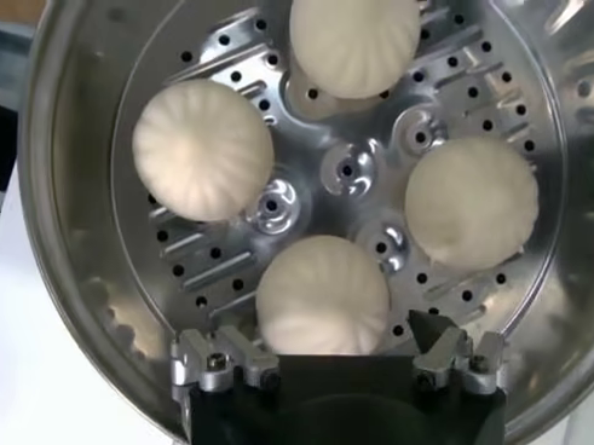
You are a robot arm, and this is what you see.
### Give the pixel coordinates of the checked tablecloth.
No checked tablecloth visible.

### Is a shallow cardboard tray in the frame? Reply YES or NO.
NO.

